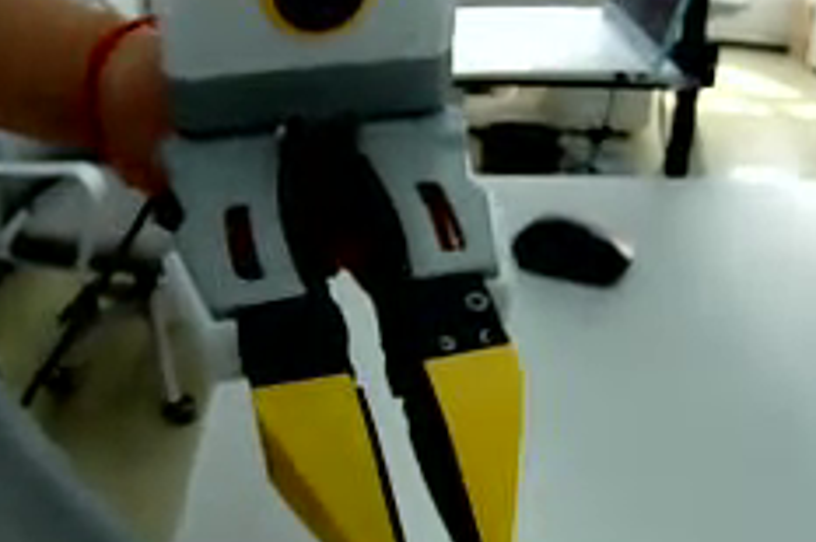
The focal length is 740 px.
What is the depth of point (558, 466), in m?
0.414
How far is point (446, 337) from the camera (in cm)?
16.6
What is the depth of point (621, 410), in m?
0.459
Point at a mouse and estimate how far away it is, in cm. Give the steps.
Location: (558, 246)
Opposite edges: (517, 237), (629, 265)
Size in the image = √((629 − 517)² + (265 − 237)²) = 115 px
True size ≈ 9.4 cm
Depth = focal length × true size / size in the image = 740 × 9.4 / 115 = 60.5 cm
